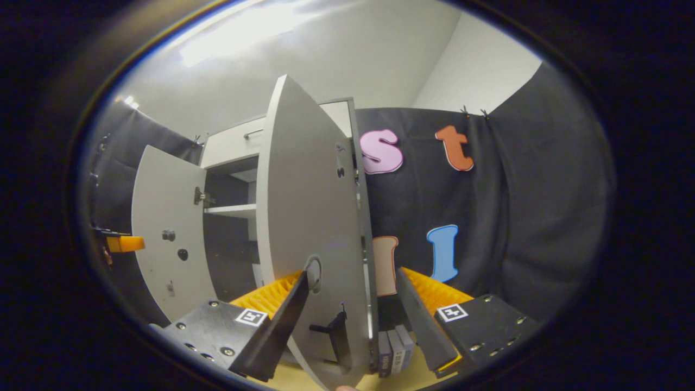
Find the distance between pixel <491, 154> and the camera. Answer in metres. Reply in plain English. Its depth is about 0.617 m.
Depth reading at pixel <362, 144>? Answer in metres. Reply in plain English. Depth: 0.738 m.
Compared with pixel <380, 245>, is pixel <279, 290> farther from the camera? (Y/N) N
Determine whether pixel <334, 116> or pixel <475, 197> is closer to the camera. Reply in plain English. Pixel <334, 116>, by the look of it.
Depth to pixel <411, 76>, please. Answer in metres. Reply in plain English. 1.333 m or so.
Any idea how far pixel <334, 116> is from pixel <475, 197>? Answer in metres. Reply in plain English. ~0.680 m
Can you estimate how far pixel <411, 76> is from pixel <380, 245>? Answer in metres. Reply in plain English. They're about 1.901 m apart.
